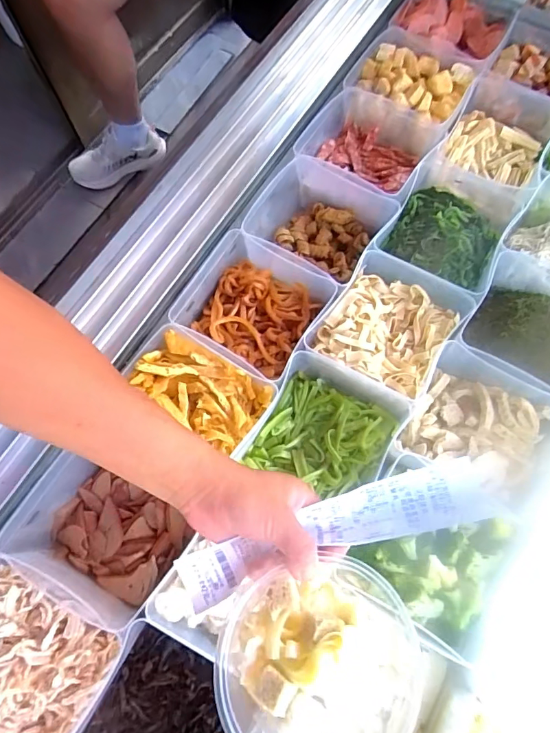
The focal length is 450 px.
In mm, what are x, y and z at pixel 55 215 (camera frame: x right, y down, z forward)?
(-635, -435, 1316)

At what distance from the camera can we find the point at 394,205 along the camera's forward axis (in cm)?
64.5

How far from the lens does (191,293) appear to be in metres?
0.65

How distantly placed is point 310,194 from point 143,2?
4.281 feet

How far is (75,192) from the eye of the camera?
1292mm

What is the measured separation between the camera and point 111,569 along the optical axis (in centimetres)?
61.3

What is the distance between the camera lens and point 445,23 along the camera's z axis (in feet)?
2.61

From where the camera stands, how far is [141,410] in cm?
35.8

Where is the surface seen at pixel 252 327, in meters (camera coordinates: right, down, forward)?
(-0.032, -0.056, 0.646)

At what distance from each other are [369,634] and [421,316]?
41.3 centimetres

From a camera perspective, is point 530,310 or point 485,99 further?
point 485,99

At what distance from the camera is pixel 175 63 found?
1382 mm

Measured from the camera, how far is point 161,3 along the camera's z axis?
149.1 centimetres

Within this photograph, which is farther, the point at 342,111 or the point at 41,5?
the point at 41,5

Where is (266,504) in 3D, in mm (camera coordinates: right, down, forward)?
(-7, 113, 365)

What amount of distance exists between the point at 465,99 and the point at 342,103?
0.641 feet

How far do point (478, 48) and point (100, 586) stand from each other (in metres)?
1.02

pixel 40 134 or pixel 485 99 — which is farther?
pixel 40 134

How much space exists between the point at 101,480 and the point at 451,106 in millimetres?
774

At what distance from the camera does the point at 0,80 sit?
4.384ft

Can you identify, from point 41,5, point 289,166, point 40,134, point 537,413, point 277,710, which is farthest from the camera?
point 40,134

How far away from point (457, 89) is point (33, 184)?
1173 mm

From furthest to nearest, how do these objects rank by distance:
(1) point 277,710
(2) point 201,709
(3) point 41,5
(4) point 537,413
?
(3) point 41,5 → (4) point 537,413 → (2) point 201,709 → (1) point 277,710
